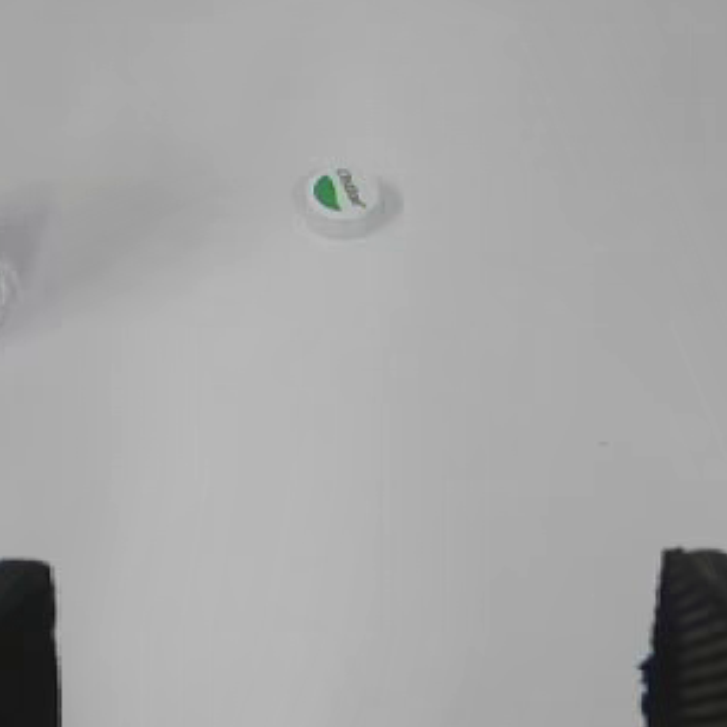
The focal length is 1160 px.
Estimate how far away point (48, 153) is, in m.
0.491
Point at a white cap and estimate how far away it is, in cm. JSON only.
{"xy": [343, 203], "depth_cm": 46.2}
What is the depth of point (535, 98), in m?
0.515
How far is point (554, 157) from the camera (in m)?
0.494
